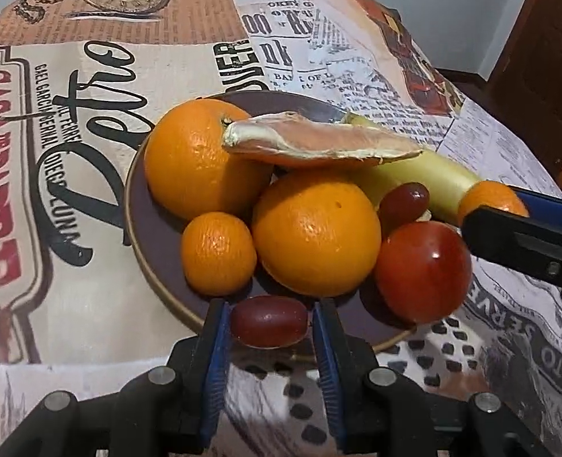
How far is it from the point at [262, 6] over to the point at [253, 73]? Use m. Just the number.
0.185
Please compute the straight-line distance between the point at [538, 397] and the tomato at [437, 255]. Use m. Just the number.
0.143
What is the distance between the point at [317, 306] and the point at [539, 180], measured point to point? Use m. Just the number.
0.347
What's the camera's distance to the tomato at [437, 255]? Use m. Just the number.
0.147
